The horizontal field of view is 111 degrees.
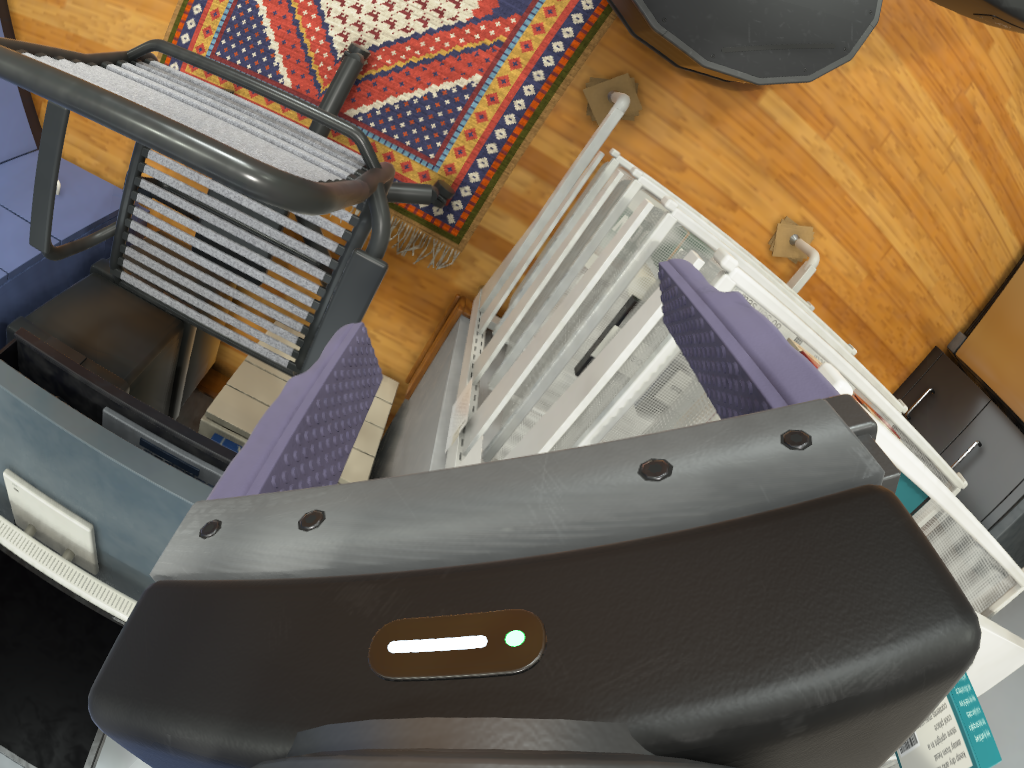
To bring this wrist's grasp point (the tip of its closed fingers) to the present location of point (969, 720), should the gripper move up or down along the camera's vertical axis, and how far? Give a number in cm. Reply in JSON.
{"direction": "down", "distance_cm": 27.0}

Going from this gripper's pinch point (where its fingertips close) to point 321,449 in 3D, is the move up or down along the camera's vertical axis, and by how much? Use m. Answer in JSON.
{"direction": "down", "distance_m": 0.040}

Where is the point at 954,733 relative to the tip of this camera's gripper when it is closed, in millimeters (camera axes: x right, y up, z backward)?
(326, -280, -45)

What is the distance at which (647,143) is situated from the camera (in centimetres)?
110.6

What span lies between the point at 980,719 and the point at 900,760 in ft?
0.274

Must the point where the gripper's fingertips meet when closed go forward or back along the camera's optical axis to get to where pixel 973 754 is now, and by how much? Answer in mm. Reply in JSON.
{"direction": "forward", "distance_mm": 19}

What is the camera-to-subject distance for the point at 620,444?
75 mm

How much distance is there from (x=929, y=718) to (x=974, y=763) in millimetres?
63

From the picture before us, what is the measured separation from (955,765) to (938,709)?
51 mm

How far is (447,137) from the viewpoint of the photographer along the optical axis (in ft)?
3.626

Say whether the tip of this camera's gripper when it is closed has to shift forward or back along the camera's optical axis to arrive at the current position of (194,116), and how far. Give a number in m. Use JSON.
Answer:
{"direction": "forward", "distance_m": 0.238}

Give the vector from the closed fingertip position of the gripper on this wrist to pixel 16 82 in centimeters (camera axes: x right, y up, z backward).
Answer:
(-41.3, 22.9, -6.4)

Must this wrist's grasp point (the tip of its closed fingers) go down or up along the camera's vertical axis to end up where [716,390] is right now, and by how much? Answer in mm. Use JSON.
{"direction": "down", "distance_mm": 24}

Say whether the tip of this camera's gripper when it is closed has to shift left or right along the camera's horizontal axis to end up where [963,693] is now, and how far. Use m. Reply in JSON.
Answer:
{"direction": "right", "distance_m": 0.342}

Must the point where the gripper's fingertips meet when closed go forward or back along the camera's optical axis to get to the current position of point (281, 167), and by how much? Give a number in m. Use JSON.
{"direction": "forward", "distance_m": 0.216}

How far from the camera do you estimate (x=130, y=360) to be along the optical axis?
2.829ft

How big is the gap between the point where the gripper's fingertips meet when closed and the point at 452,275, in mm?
1153

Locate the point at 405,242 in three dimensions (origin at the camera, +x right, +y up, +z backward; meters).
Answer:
(-0.262, 0.348, -1.251)

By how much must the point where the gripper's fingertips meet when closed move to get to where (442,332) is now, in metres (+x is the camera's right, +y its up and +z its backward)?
(-0.176, 0.108, -1.136)

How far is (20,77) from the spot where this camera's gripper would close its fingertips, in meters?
0.469
